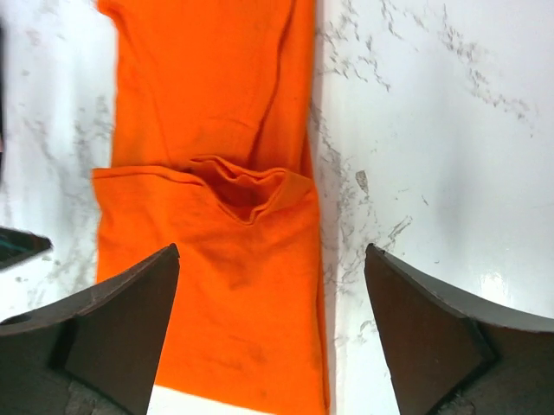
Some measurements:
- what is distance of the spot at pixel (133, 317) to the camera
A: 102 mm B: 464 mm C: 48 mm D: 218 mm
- A: 102 mm
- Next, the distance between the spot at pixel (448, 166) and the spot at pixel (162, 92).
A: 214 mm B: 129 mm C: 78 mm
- A: 214 mm
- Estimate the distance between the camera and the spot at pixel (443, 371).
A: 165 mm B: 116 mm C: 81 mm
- C: 81 mm
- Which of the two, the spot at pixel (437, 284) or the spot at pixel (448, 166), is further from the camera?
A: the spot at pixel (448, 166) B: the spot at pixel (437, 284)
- A: the spot at pixel (448, 166)
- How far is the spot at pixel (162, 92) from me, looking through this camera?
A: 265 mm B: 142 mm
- A: 265 mm
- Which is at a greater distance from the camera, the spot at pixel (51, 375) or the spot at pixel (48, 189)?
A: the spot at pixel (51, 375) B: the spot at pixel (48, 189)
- B: the spot at pixel (48, 189)
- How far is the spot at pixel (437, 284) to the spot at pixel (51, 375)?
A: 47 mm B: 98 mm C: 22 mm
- B: 98 mm
